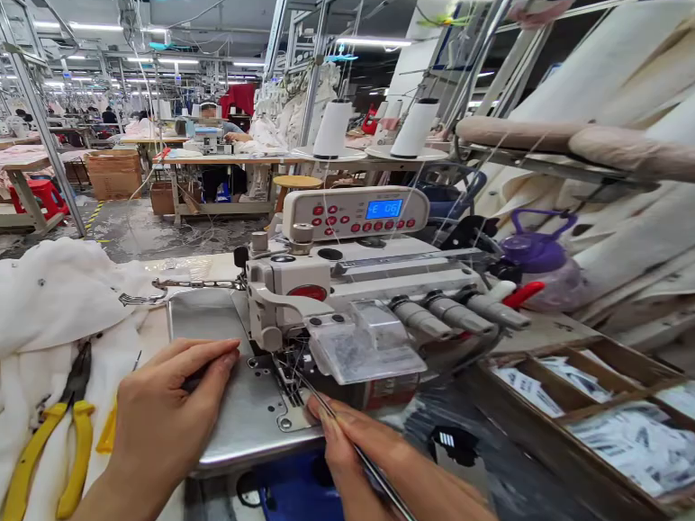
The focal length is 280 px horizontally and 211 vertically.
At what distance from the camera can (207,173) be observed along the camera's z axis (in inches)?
79.14

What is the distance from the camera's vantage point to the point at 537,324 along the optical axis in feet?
1.95

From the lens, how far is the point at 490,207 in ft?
2.55

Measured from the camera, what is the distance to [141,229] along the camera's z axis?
75.55 inches

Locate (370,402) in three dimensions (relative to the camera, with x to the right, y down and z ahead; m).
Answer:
(0.014, 0.172, 0.309)

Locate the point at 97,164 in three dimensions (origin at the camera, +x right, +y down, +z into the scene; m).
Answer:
(-2.540, -1.350, 2.163)

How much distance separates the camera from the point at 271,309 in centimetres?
21.2

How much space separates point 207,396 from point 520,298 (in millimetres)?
285

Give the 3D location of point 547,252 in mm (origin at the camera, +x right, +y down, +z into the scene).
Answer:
(249, -21, 525)

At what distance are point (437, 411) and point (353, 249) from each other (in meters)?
0.25

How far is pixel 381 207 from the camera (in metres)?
0.31

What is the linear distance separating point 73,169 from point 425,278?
13.809 feet

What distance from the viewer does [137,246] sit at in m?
1.71

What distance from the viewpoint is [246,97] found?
8.748 ft

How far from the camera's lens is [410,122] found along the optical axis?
508mm

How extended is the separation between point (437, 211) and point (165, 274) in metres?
0.49
